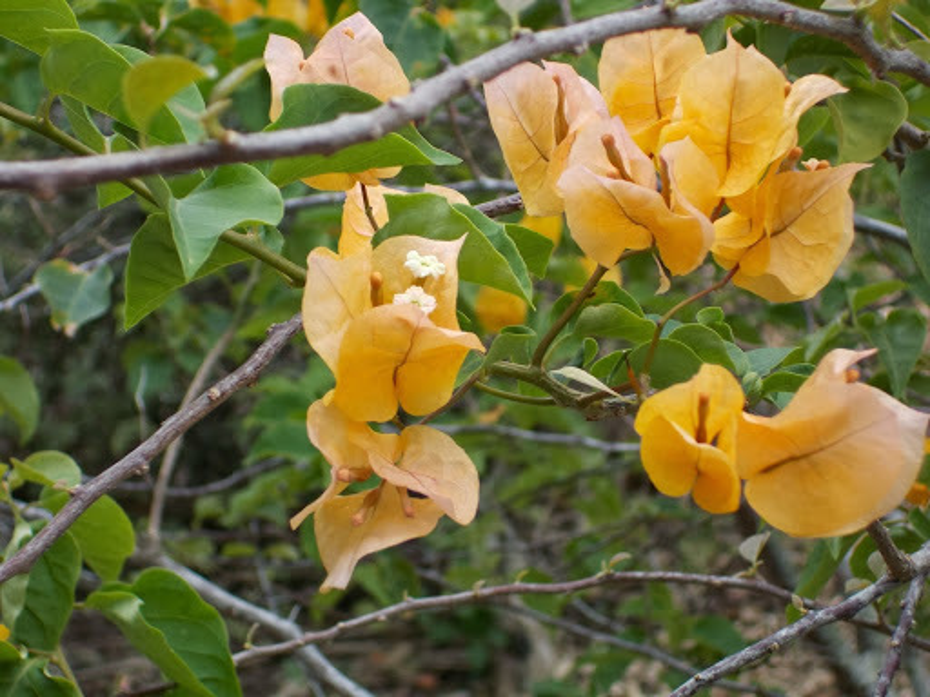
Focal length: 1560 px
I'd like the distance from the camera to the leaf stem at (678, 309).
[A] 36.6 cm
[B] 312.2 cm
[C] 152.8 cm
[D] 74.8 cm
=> [A]
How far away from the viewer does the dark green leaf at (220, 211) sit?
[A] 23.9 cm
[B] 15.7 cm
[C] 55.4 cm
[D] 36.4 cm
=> [D]
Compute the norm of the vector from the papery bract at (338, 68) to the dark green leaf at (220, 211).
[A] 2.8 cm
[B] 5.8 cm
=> [B]
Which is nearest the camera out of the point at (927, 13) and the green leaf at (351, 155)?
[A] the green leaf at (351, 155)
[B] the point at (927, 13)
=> [A]
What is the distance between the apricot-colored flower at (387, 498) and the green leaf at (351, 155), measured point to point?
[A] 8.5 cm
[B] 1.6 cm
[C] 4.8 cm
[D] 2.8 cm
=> [A]
